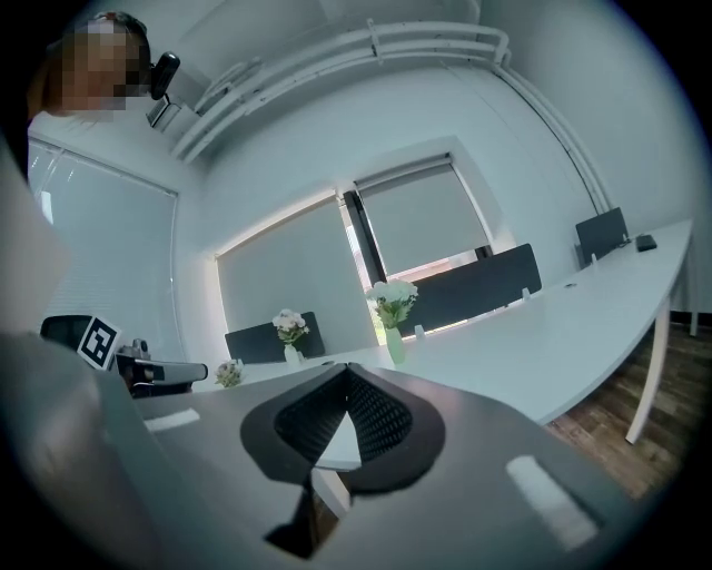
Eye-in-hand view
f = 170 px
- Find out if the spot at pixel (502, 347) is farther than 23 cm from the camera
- Yes
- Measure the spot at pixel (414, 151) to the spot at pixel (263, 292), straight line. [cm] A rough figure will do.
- 137 cm
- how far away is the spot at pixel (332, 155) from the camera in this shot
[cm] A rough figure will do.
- 91 cm
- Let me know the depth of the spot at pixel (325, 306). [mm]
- 1008 mm
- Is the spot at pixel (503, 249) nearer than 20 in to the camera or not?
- No
